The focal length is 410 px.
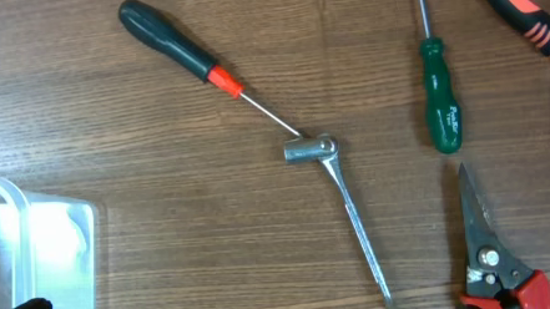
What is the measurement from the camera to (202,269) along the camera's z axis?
0.262 meters

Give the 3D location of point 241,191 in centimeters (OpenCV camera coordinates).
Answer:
(-2.3, 2.5, 26.7)

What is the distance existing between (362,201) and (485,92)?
0.108 m

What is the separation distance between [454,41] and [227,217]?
0.624ft

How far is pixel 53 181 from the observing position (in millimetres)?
269

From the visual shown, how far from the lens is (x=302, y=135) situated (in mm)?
271

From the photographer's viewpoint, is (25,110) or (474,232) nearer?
(474,232)

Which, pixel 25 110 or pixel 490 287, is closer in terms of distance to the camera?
pixel 490 287

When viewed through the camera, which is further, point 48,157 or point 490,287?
point 48,157

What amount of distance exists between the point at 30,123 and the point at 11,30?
0.070m

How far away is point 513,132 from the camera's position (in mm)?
270

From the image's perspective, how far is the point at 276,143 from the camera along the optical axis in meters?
0.271

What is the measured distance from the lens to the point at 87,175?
269 mm

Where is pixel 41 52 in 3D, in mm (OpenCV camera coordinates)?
(-165, -72, 279)

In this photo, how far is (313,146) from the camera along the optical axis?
0.837 ft

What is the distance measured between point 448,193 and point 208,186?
15.6cm

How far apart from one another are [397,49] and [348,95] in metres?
0.045

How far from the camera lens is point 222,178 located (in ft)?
0.881

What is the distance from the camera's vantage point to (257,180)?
0.880ft

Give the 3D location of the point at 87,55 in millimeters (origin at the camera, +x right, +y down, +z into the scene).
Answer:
(-131, -69, 278)

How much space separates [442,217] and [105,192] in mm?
223
